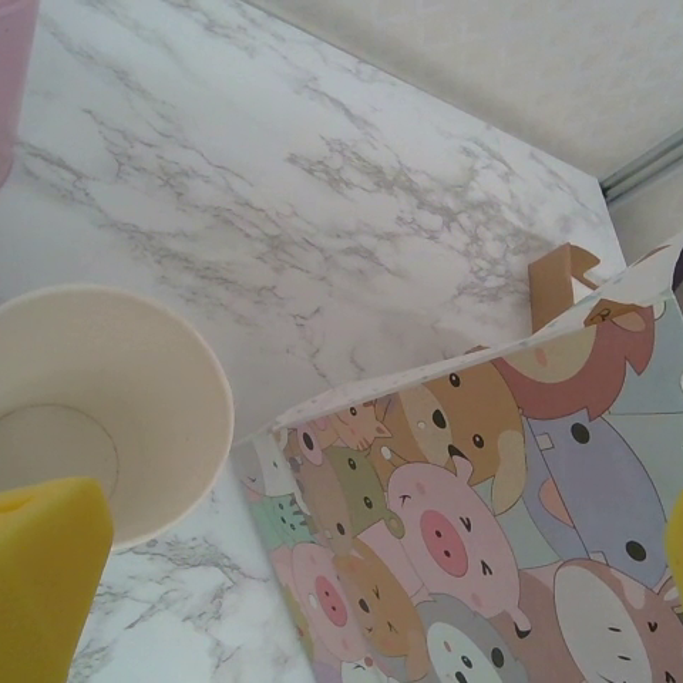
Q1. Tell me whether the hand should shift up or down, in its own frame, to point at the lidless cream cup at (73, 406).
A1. down

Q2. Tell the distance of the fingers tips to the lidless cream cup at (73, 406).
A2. roughly 22.5 centimeters

